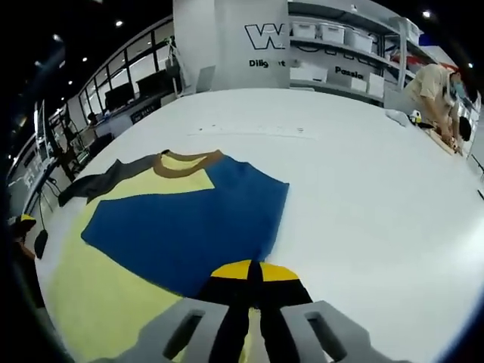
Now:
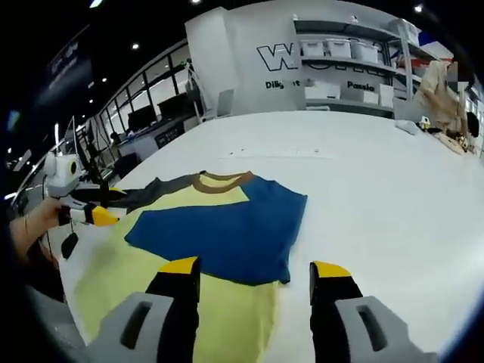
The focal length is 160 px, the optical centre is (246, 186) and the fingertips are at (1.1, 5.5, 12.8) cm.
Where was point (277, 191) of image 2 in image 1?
[249, 176]
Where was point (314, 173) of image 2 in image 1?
[297, 156]
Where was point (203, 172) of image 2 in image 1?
[166, 151]
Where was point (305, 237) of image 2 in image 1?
[286, 232]
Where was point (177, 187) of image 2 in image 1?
[137, 170]
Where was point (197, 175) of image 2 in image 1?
[158, 155]
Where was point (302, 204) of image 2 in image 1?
[282, 194]
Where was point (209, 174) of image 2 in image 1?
[173, 153]
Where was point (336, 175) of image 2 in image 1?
[323, 160]
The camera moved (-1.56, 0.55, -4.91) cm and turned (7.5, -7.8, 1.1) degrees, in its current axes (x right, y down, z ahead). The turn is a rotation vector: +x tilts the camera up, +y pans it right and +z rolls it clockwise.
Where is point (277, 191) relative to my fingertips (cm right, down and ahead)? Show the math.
In image 1: (249, 176)
Lens distortion: small
With the camera's turn undone = (249, 176) rotated by (-7.5, 7.8, -1.1) degrees = (271, 197)
Parallax in x = 271 - 277 = -6 px, too small to triangulate
Depth by eye ≈ 25.6 cm
Right of the camera = (x - centre x) · depth / focal length = (277 - 246) · 25.6 / 160 = 5.0 cm
Down from the camera = (y - centre y) · depth / focal length = (191 - 186) · 25.6 / 160 = 0.8 cm
Offset = (right, down, depth) - fingertips = (5.0, 0.8, 25.6) - (1.1, 5.5, 12.8) = (3.9, -4.7, 12.8) cm
If I closed now, would that point be between the fingertips? no
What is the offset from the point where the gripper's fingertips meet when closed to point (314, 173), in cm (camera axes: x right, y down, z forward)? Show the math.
In image 1: (297, 156)
Lens distortion: small
With the camera's turn undone = (297, 156) rotated by (-7.5, 7.8, -1.1) degrees = (321, 175)
Parallax in x = 321 - 314 = 7 px, too small to triangulate
Depth by eye ≈ 28.5 cm
Right of the camera ≈ 12.9 cm
Down from the camera ≈ -2.4 cm
Offset = (right, down, depth) - fingertips = (12.9, -2.4, 28.5) - (1.1, 5.5, 12.8) = (11.8, -7.9, 15.7) cm
If I closed now, would that point be between the fingertips? no
